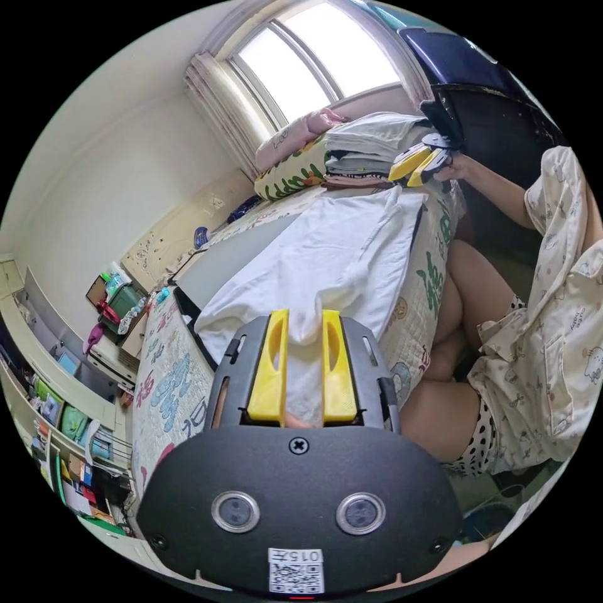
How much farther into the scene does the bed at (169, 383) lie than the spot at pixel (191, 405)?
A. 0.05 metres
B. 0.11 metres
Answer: B
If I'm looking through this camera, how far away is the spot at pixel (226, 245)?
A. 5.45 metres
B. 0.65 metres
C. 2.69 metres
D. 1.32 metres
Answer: D
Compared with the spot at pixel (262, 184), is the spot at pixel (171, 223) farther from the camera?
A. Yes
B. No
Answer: A
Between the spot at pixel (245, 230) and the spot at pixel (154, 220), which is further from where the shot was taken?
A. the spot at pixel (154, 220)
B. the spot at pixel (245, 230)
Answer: A
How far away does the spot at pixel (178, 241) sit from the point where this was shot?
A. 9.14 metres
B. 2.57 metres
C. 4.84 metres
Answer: B
